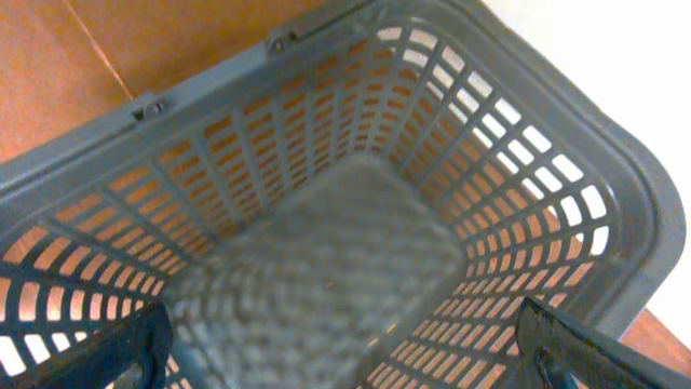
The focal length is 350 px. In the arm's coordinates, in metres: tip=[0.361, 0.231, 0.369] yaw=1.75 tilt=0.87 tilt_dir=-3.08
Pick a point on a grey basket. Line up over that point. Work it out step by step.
Grey basket: pixel (176, 205)
Going straight down, the gripper lands at: (305, 338)
Offset right in the image ≈ -0.127 m
Offset up in the image ≈ 0.108 m
Image right, in the arm's axes = (cos(yaw), sin(yaw)) = (cos(1.75), sin(1.75)) = (-0.178, 0.984)
Image up, in the arm's axes = (-sin(yaw), cos(yaw)) = (-0.984, -0.178)
Move = offset right × image right + offset up × image up = -0.127 × (-0.178, 0.984) + 0.108 × (-0.984, -0.178) = (-0.084, -0.144) m
Goal = tip + move = (0.361, 0.231) + (-0.084, -0.144) = (0.277, 0.087) m
Distance to move = √((-0.084)² + (-0.144)²) = 0.167 m
Lined up before moving (within 0.02 m)? 0.167 ≥ 0.02, so no
